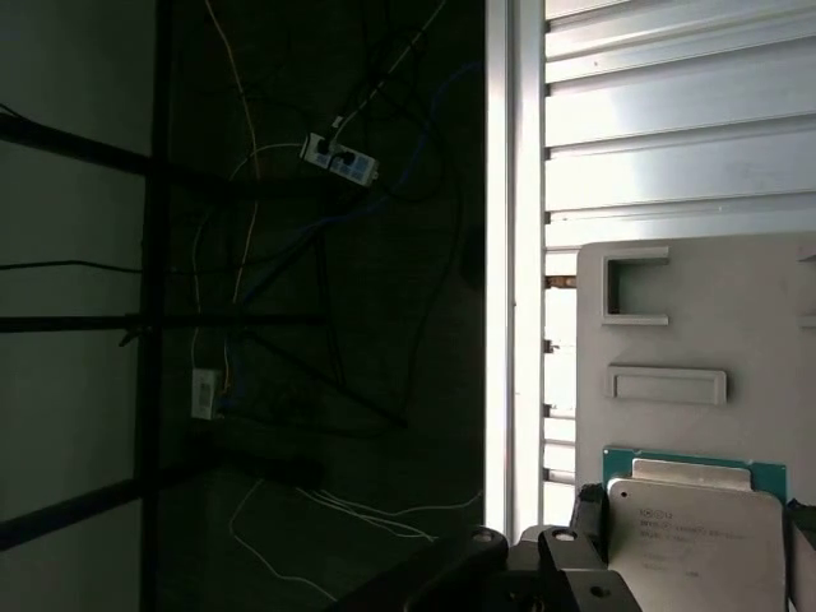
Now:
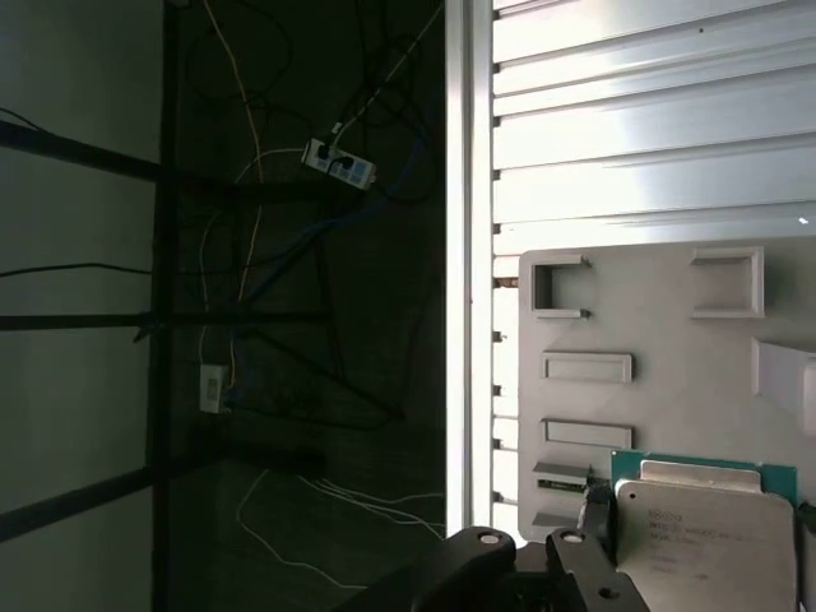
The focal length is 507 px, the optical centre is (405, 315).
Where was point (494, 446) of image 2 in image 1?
[543, 477]
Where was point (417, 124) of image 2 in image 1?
[422, 118]
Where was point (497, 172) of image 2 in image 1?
[548, 151]
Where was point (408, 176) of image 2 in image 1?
[412, 172]
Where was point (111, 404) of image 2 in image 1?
[97, 410]
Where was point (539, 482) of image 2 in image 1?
hidden
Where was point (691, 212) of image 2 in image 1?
[795, 196]
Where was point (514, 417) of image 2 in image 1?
[570, 443]
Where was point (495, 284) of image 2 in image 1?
[546, 284]
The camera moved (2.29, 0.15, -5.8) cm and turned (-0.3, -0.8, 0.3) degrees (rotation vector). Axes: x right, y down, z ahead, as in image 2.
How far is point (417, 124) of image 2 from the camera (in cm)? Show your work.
In image 1: (422, 118)
Lens distortion: small
Without the rotation = (422, 118) rotated by (0.3, 0.8, -0.3) degrees = (428, 115)
Disparity in x = 428 - 417 = 11 px
Pixels from centre = 428 - 405 = 23 px
Depth = (focal length · move right - pixels from centre · move ahead) / disparity = (507 · 2.29 - 23 · (-5.8)) / 11 = (1161.03 - (-133.4)) / 11 = 1294.43 / 11 = 117.7 cm
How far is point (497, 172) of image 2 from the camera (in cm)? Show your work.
In image 1: (548, 151)
Lens distortion: small
Without the rotation = (548, 151) rotated by (0.3, 0.8, -0.3) degrees = (555, 147)
Disparity in x = 555 - 497 = 58 px
Pixels from centre = 555 - 405 = 150 px
Depth = (focal length · move right - pixels from centre · move ahead) / disparity = (507 · 2.29 - 150 · (-5.8)) / 58 = (1161.03 - (-870)) / 58 = 2031.03 / 58 = 35.0 cm
